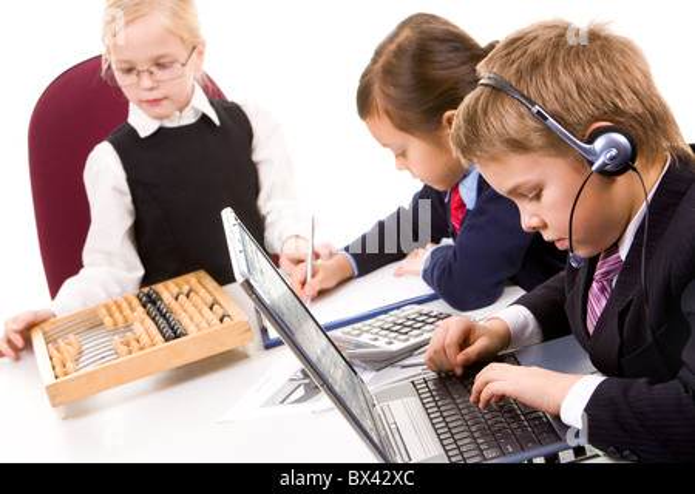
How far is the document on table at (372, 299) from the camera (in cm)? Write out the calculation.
Edge pixels: (310, 311), (420, 277)
Physical size ≈ 23.7 cm
Size in pixels = √((420 − 310)² + (311 − 277)²) = 115 px
Focal length ≈ 730 px
Depth = focal length × physical size ÷ size in pixels = 730 × 23.7 ÷ 115 = 150.4 cm
